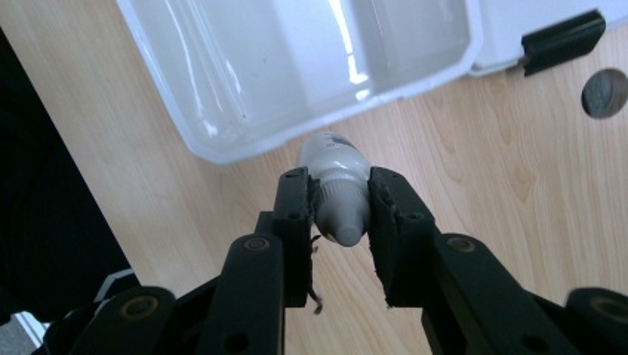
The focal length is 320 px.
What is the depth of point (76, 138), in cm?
29.6
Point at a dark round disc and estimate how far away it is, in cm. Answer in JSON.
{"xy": [603, 92], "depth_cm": 31.8}
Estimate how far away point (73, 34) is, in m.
0.28
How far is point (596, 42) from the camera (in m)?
0.28
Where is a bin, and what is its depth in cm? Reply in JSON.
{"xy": [296, 67], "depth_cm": 29.2}
